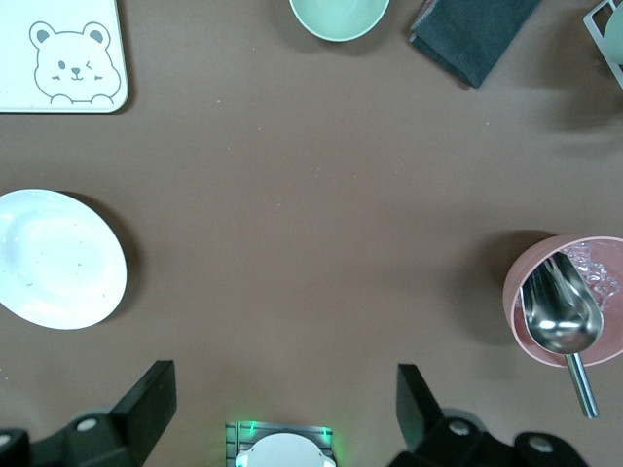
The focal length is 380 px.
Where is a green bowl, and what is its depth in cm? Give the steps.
Pixel: (336, 19)
Endpoints: (299, 20), (378, 20)
Size in pixels = 378 - 299 = 79 px
True size: about 9.4 cm
Depth = focal length * true size / size in pixels = 380 * 9.4 / 79 = 45.2 cm
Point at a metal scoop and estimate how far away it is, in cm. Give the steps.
Pixel: (563, 315)
Endpoints: (551, 351), (602, 317)
Size in pixels = sqrt((602 - 551)^2 + (351 - 317)^2) = 61 px
True size: about 8.1 cm
Depth = focal length * true size / size in pixels = 380 * 8.1 / 61 = 50.5 cm
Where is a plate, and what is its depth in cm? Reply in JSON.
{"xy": [63, 271], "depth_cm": 58.2}
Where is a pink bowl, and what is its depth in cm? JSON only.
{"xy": [606, 248], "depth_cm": 52.9}
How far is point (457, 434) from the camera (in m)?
0.101
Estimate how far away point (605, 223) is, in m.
0.559
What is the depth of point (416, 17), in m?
0.480
